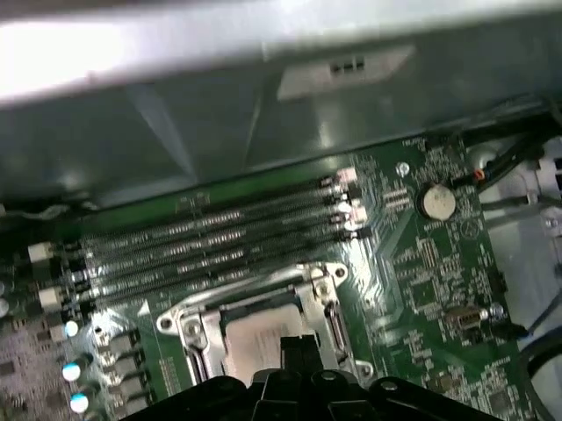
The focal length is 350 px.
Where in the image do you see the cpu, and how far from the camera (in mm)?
(255,337), 174 mm

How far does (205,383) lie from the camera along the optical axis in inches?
4.01

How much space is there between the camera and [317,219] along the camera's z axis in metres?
0.188

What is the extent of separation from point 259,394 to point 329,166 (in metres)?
0.125

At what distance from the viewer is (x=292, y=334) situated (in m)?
0.176

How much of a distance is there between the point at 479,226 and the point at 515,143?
0.068m

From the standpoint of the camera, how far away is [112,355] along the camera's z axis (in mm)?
169

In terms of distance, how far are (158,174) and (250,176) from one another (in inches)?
2.22

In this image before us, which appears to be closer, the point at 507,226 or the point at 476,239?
the point at 476,239

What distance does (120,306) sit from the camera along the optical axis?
0.172m

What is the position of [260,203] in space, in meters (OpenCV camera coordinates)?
(-0.010, -0.006, 0.184)

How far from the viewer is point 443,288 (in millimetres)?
200

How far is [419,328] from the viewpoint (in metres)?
0.197

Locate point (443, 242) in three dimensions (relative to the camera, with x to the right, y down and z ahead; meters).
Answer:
(0.096, 0.017, 0.202)

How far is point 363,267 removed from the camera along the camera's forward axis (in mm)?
193

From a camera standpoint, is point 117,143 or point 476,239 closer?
point 117,143

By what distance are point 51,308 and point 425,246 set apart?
0.630ft
